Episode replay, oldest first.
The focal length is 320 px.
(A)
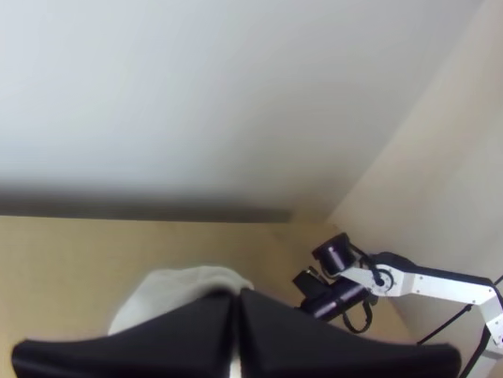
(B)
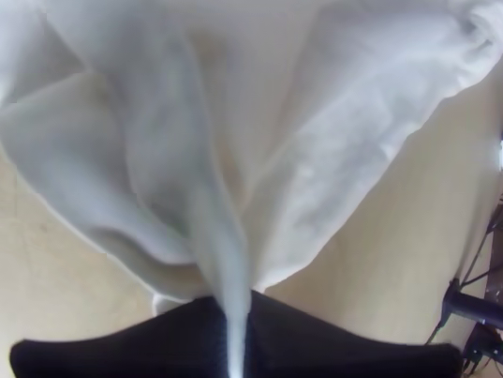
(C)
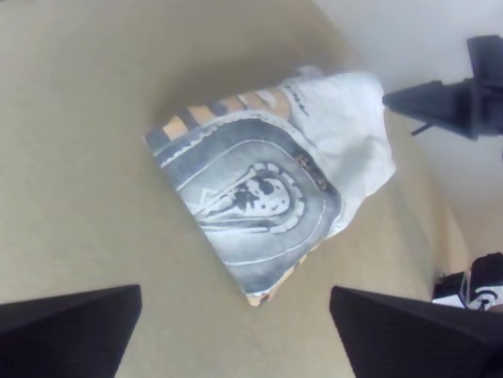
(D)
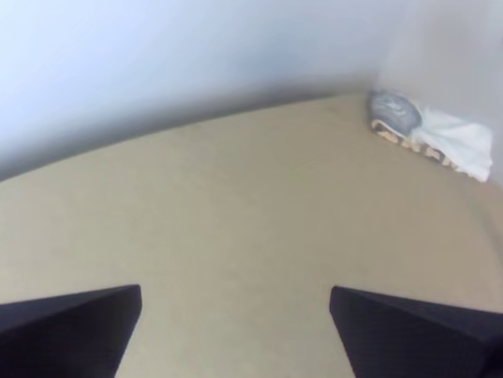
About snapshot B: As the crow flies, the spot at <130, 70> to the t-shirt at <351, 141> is 115 mm.
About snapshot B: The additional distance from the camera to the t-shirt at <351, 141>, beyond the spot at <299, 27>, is 25 mm.
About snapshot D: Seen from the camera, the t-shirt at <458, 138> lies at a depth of 615 mm.
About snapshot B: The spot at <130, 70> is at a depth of 99 mm.
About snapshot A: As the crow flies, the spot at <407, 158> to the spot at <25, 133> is 1347 mm.
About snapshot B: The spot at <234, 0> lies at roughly 117 mm from the camera.
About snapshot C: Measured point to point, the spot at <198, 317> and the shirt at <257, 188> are 113 mm apart.
